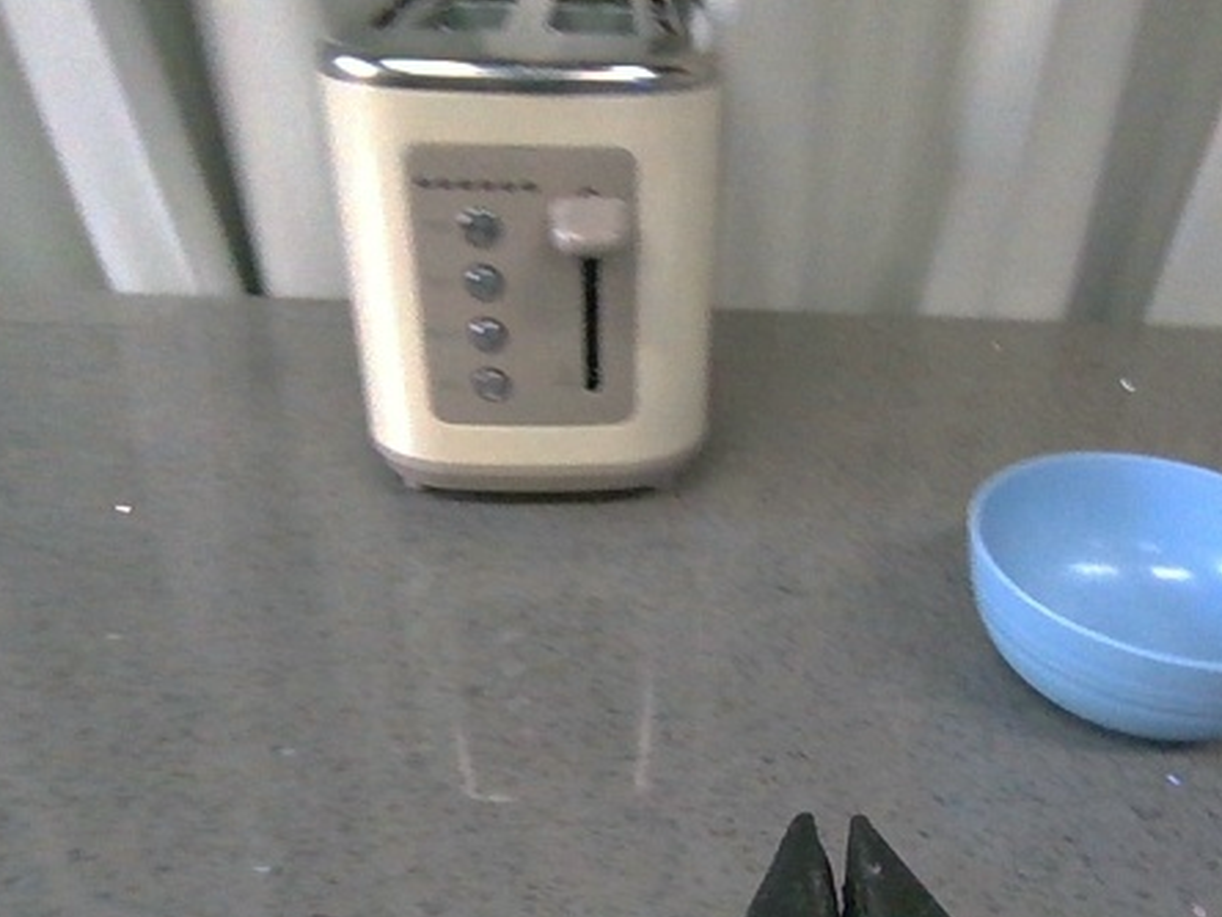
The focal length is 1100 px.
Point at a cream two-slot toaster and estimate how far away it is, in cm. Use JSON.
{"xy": [521, 125], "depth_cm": 38.6}
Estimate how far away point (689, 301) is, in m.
0.437
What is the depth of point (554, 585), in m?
0.439
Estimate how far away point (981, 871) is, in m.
0.325
